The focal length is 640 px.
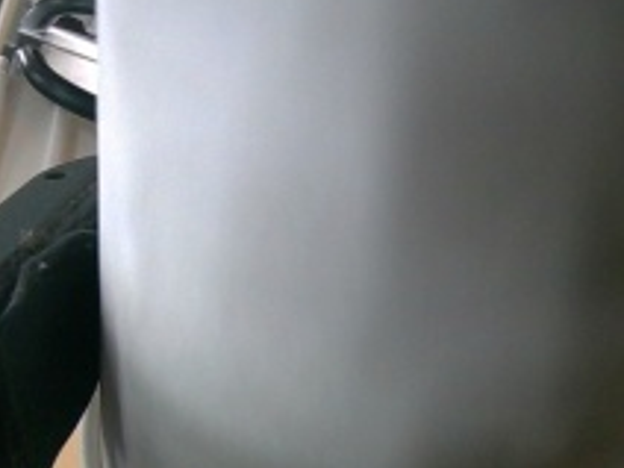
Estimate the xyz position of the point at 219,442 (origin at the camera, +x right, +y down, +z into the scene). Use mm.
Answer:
(-9, 20, 65)

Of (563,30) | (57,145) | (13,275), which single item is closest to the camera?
(563,30)

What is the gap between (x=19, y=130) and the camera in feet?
0.531

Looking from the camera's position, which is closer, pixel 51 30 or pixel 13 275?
pixel 13 275

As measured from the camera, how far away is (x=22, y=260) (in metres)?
0.075

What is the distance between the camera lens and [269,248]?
0.180 ft

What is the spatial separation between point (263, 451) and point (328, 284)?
0.063 feet

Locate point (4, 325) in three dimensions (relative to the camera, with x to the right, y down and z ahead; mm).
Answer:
(-33, 10, 71)

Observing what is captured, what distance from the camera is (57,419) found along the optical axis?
81 mm

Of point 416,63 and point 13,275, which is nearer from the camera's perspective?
point 416,63

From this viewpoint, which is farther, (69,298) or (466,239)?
(69,298)

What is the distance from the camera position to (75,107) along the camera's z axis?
165 mm

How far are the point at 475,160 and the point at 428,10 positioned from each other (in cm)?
1.2

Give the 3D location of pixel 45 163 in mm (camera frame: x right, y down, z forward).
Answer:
(-66, -18, 163)

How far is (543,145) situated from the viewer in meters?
0.046

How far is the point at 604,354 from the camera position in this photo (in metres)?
0.054

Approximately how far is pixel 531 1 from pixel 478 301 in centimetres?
2.4

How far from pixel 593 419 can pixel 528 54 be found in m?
0.034

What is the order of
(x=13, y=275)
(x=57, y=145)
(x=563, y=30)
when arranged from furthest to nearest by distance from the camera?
(x=57, y=145) → (x=13, y=275) → (x=563, y=30)

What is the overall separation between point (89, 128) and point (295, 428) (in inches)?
5.22

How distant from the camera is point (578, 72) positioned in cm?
4.4

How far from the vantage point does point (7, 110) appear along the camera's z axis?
16.2cm
